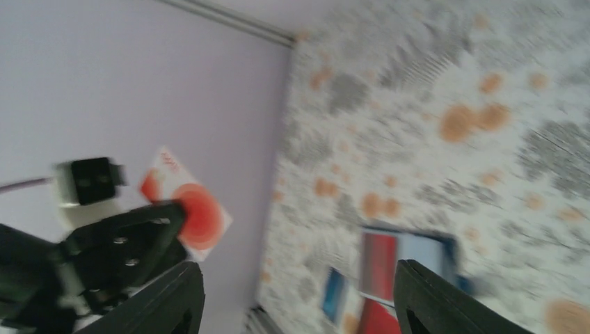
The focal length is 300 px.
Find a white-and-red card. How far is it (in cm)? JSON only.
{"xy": [168, 184], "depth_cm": 24.2}
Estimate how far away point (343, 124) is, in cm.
55.2
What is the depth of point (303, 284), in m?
0.601
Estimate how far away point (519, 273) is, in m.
0.284
